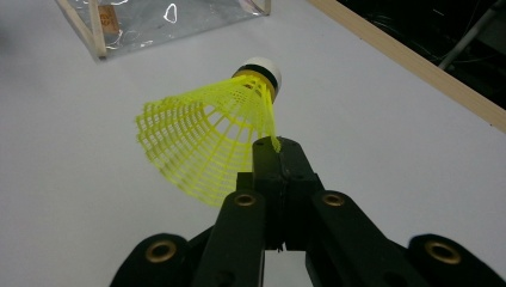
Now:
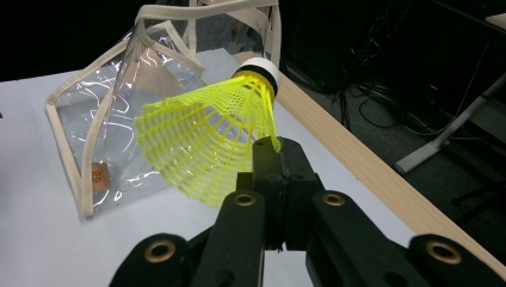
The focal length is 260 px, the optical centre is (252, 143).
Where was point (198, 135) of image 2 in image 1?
moved
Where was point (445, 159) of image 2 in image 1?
hidden
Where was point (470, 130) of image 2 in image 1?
[475, 52]
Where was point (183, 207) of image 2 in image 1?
[192, 54]
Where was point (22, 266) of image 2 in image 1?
[48, 89]
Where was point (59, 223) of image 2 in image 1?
[75, 62]
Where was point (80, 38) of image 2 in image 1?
out of view
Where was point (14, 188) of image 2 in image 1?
[26, 37]
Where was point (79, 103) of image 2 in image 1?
out of view
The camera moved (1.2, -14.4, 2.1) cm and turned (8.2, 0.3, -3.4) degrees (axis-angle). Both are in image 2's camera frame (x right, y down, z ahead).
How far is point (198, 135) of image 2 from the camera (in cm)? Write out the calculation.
Same point in image 1: it moved, so can't triangulate
Depth ≈ 16.3 cm
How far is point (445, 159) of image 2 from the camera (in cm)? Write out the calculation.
Same point in image 1: hidden, so can't triangulate
Depth ≈ 144.3 cm
